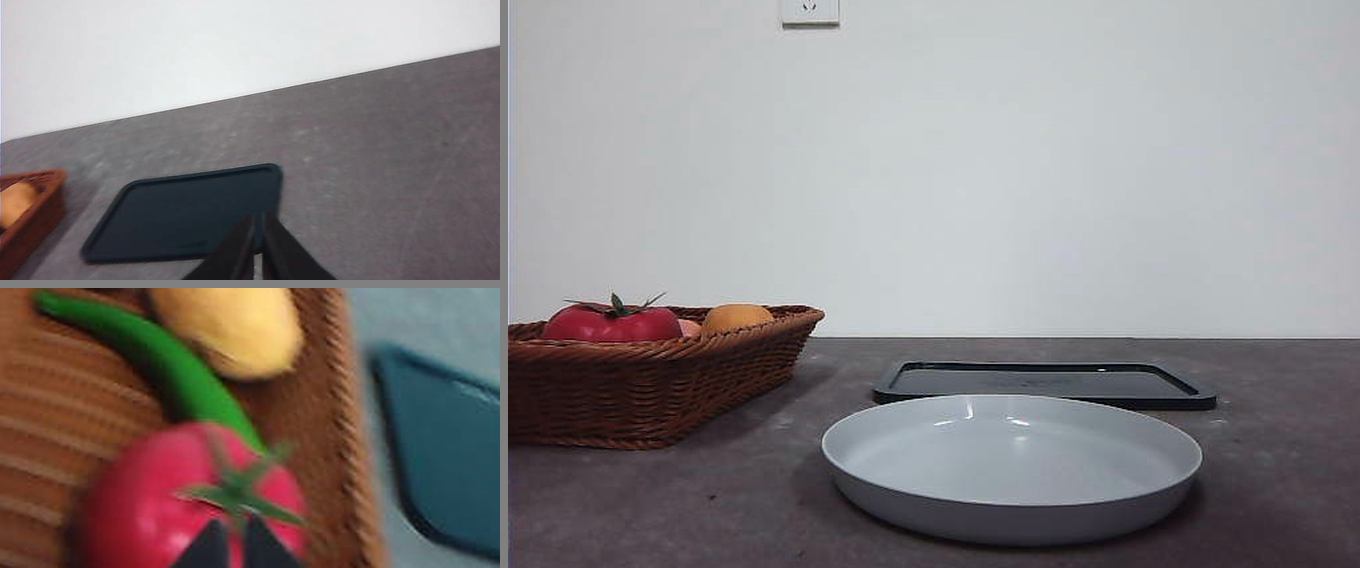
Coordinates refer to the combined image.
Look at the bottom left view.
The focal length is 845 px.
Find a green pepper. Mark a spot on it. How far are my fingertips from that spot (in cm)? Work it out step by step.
Where the fingertips would meet: pixel (242, 543), depth: about 12.3 cm
Green pepper: pixel (157, 356), depth: about 40.6 cm
Ahead = object depth - fingertip depth = 40.6 - 12.3 = 28.3 cm
Right of the fingertips: about -3.9 cm
Down from the fingertips: about -2.2 cm
Distance = sqrt(ahead^2 + right^2 + down^2) = sqrt(28.3^2 + (-3.9)^2 + (-2.2)^2) = 28.7 cm
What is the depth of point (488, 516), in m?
0.490
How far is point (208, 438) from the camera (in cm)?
30.8
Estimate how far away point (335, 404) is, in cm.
40.4
